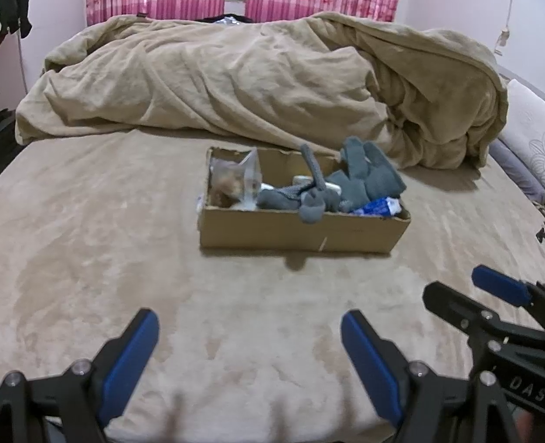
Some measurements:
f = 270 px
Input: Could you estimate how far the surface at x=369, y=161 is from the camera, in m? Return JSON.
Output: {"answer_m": 0.369}
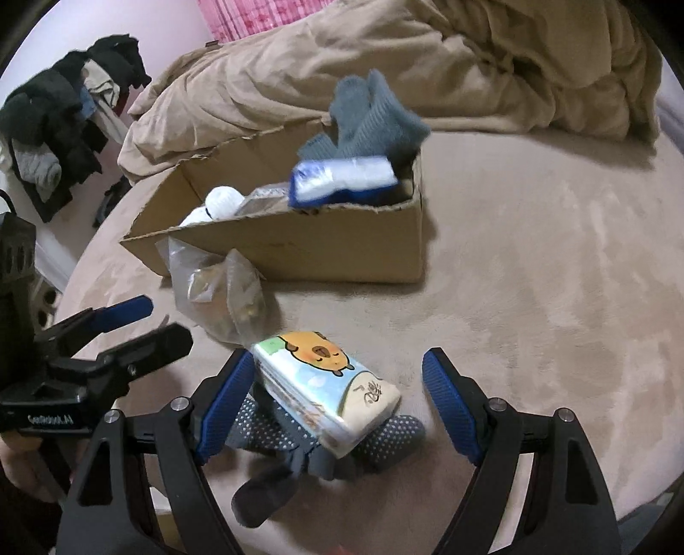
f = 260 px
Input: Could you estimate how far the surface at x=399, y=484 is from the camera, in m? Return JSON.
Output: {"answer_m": 0.104}
